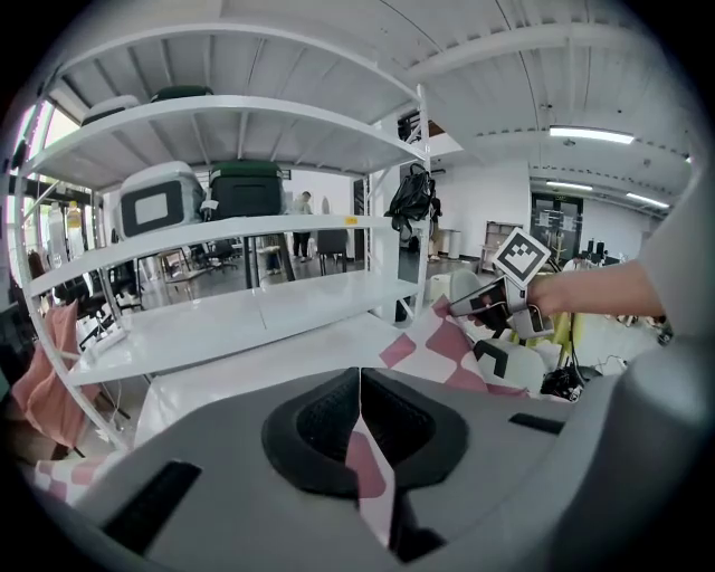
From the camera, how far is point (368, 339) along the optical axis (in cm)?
124.5

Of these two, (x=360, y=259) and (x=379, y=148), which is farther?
(x=360, y=259)

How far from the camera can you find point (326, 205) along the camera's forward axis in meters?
3.743

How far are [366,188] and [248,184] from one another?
1.067 meters

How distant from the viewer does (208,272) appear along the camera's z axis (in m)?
3.062

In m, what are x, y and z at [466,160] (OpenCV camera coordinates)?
(2.499, -2.902, 3.009)

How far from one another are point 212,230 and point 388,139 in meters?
0.826

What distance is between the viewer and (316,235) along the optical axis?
2.002m

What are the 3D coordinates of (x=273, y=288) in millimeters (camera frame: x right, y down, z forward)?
(-552, 29, 1011)

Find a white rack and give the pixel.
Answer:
(257, 236)

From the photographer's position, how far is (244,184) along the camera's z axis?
0.486 m

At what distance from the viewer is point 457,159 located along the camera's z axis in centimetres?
300.4

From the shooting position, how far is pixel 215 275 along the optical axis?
3043mm

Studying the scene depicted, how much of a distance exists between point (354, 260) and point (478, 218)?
10.592 ft

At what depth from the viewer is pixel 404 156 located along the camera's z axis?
84.0 centimetres

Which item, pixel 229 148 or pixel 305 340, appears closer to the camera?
pixel 229 148

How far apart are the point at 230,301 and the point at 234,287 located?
2.067 meters
